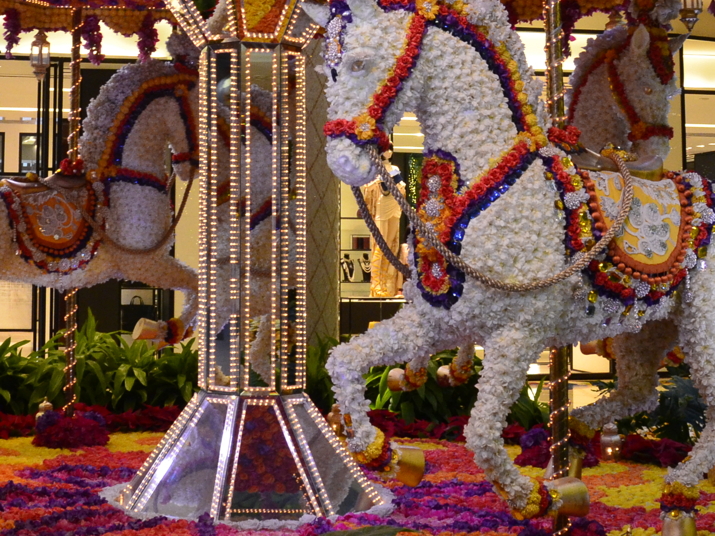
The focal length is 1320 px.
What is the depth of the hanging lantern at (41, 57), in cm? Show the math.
Endpoints: (38, 29), (38, 79)
True span ≈ 34.7 cm
Span in the image = 79 - 29 = 50 px
Distance = focal length × true span / span in the image = 1320 × 34.7 / 50 = 916.1 cm
